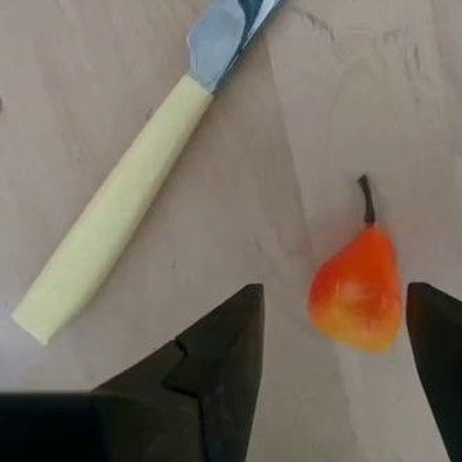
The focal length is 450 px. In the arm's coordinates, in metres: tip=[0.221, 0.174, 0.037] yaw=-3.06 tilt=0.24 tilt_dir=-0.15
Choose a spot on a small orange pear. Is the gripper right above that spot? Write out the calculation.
Small orange pear: at (354, 290)
Spot straight below the gripper: (343, 269)
Gap right in the image ≈ 0.004 m
Gap up in the image ≈ -0.005 m
Image right, in the arm's axes = (cos(yaw), sin(yaw)) = (cos(-3.06), sin(-3.06)) = (-0.997, -0.082)
Image up, in the arm's axes = (-sin(yaw), cos(yaw)) = (0.082, -0.997)
Move = gap right × image right + gap up × image up = 0.004 × (-0.997, -0.082) + (-0.005) × (0.082, -0.997) = (-0.004, 0.005) m
Target = tip + move = (0.221, 0.174) + (-0.004, 0.005) = (0.217, 0.179) m
Distance to move = √((-0.004)² + 0.005²) = 0.006 m
Lined up (within 0.02 m)? 0.006 < 0.02, so yes
